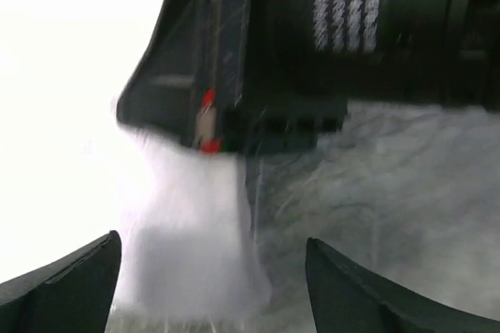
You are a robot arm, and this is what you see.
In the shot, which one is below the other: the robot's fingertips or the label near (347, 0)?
the robot's fingertips
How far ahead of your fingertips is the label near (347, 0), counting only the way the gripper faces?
1.4 cm
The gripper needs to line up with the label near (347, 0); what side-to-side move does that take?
3.5 cm to the right
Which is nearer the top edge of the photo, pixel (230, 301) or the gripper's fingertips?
the gripper's fingertips
